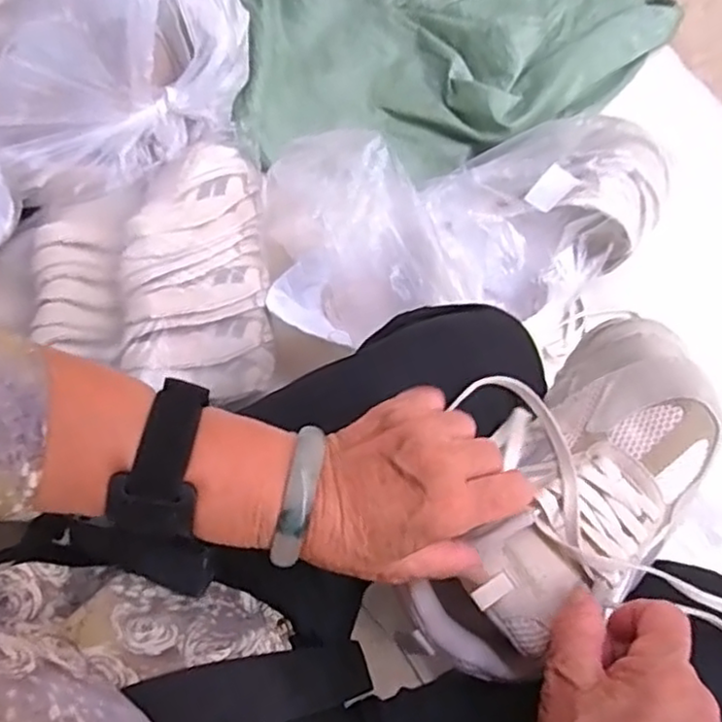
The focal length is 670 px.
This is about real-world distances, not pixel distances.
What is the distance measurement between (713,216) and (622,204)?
23.4 centimetres

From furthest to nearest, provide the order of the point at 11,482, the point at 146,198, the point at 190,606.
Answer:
1. the point at 146,198
2. the point at 190,606
3. the point at 11,482

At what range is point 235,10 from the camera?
88.6cm

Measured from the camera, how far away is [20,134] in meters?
0.776

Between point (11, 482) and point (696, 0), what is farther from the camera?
point (696, 0)

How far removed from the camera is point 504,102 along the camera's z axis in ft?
3.016

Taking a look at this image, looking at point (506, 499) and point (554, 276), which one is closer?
point (506, 499)

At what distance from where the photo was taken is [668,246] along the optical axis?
0.904m

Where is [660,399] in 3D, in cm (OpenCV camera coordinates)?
(17.0, 2.3, 38.6)

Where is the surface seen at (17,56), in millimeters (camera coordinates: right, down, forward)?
(-362, -317, 724)

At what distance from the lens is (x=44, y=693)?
19.5 centimetres

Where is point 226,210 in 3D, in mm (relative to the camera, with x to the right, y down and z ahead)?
(-157, -174, 796)

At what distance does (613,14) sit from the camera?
1.014 meters

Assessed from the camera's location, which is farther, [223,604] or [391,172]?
[391,172]

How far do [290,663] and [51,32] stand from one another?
0.681 metres

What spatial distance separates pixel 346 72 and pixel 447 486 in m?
0.834

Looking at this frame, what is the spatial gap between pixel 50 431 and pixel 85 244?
0.541m

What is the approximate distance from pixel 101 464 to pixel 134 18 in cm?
59.4

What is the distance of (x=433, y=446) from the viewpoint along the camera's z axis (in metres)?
0.308

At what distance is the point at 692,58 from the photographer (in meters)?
1.008

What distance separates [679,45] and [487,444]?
0.929m

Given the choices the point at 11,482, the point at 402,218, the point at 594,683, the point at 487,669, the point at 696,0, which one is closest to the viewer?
the point at 11,482

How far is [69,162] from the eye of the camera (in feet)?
2.620
